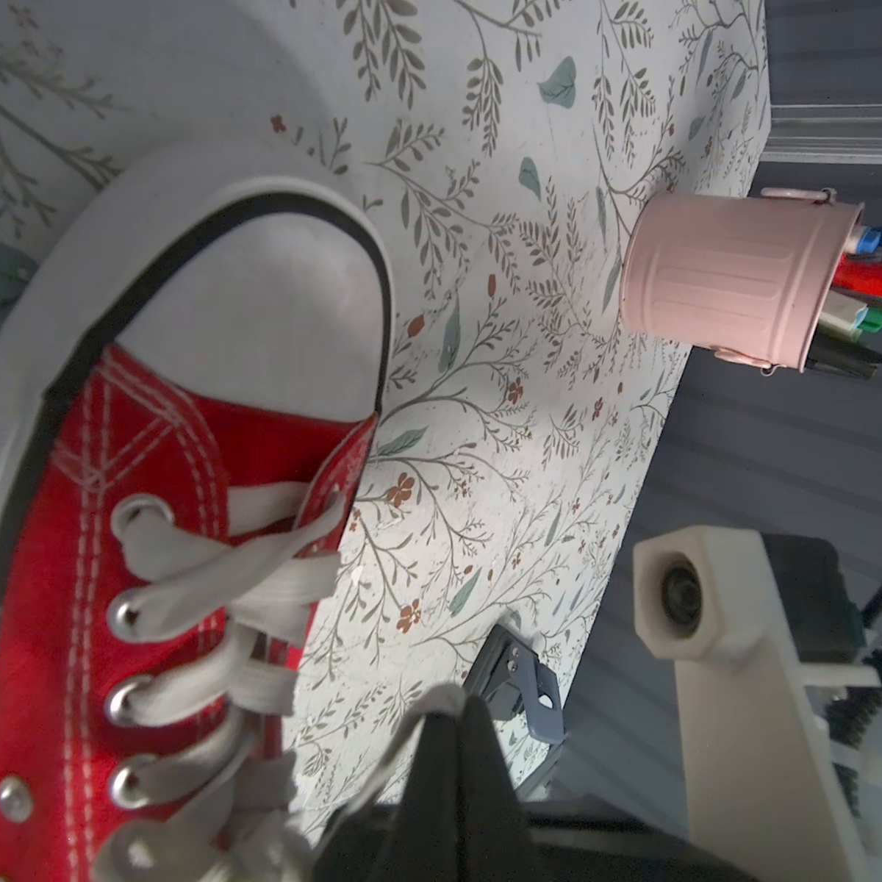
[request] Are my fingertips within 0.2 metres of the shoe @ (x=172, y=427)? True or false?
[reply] true
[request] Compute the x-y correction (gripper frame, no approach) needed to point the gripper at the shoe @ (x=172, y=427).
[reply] left 0.051 metres / up 0.050 metres
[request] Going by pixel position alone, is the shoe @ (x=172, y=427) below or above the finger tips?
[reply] above
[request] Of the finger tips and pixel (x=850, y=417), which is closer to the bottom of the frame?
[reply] the finger tips
